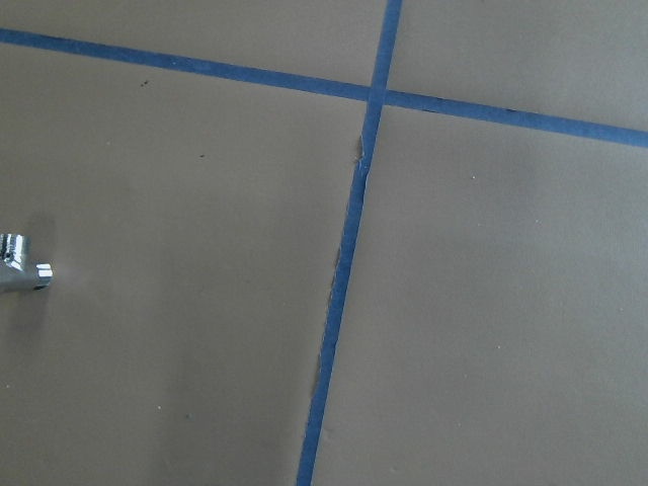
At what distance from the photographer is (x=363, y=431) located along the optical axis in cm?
32.1

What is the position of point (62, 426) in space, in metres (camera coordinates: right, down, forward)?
(-0.187, 0.133, 0.332)

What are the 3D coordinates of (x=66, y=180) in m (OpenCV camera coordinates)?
(-0.185, -0.043, 0.335)

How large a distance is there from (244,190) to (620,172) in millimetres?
257

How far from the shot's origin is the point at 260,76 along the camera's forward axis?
32.9 centimetres

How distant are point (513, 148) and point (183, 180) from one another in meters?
0.230

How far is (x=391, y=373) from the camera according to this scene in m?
0.321

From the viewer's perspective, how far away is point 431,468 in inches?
12.54

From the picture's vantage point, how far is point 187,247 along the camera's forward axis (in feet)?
1.081

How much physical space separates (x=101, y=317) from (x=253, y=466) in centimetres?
15.0

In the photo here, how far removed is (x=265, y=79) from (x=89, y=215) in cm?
15.8

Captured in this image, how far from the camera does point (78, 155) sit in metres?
0.335

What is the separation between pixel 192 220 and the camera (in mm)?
330

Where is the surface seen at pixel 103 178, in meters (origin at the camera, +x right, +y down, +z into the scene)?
(-0.157, -0.045, 0.333)

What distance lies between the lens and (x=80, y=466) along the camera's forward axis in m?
0.331

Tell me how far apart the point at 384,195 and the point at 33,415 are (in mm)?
295

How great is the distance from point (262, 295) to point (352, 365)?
0.079 meters

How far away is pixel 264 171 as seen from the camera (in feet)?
1.075
